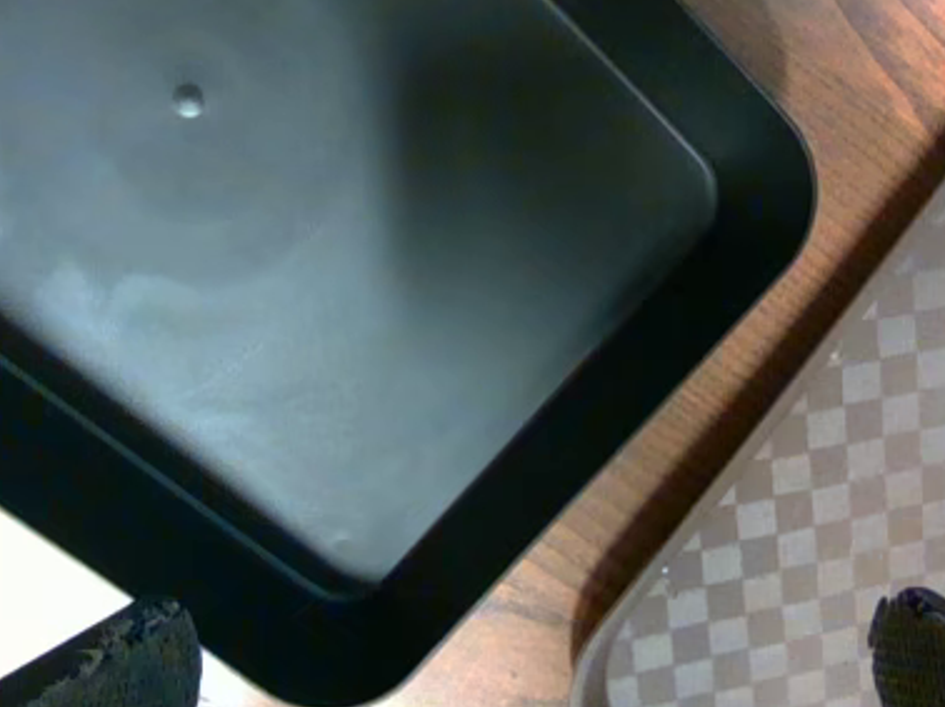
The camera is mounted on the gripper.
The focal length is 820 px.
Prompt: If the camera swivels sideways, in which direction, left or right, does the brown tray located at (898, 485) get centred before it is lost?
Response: right

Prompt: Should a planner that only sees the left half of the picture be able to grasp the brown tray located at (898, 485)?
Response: no

